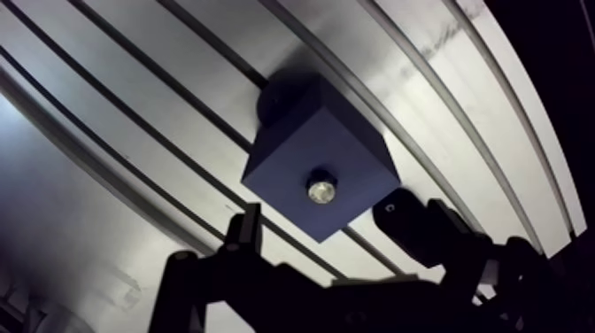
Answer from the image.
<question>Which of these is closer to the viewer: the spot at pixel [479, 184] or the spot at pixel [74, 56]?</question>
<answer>spot at pixel [74, 56]</answer>
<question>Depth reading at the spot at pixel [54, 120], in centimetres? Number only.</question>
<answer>28.2</answer>
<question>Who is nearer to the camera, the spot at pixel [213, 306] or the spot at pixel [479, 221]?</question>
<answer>spot at pixel [479, 221]</answer>
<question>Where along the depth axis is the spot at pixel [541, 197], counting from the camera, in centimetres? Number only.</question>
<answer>28.6</answer>
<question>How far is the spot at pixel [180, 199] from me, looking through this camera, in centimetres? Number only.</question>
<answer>31.9</answer>
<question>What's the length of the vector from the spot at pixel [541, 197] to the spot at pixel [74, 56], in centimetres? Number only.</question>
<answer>47.9</answer>
